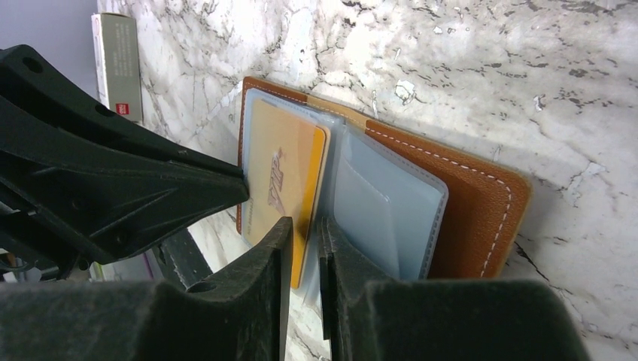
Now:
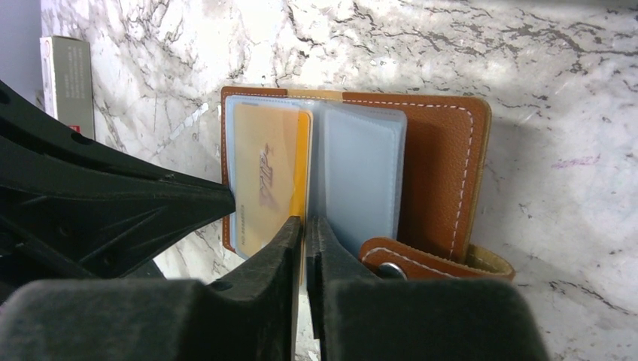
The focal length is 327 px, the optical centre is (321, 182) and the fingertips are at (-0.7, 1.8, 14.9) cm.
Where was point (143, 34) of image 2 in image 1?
[181, 7]
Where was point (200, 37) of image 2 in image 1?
[236, 6]
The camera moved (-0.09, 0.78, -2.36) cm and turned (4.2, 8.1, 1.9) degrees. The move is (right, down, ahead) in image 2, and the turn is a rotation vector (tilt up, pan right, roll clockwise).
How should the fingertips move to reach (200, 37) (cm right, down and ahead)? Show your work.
In image 1: (236, 6)
Lens distortion: small
Without the rotation = (236, 6) rotated by (-4.2, -8.1, -1.9) degrees = (183, 32)
Shift in x = 183 - 200 = -17 px
Pixels from centre = 183 - 321 = -138 px
Depth = (focal length * move right - pixels from centre * move ahead) / shift = (327 * (-0.09) - (-138) * (-2.36)) / (-17) = (-29.43 - 325.68) / (-17) = -355.11 / (-17) = 20.9 cm
Right of the camera = (x - centre x) * depth / focal length = (200 - 321) * 20.9 / 327 = -7.7 cm
Down from the camera = (y - centre y) * depth / focal length = (37 - 182) * 20.9 / 327 = -9.3 cm
From the fingertips = (right, down, depth) - fingertips = (-7.7, -9.3, 20.9) - (-0.7, 1.8, 14.9) = (-7.0, -11.1, 6.0) cm
Between the fingers? no
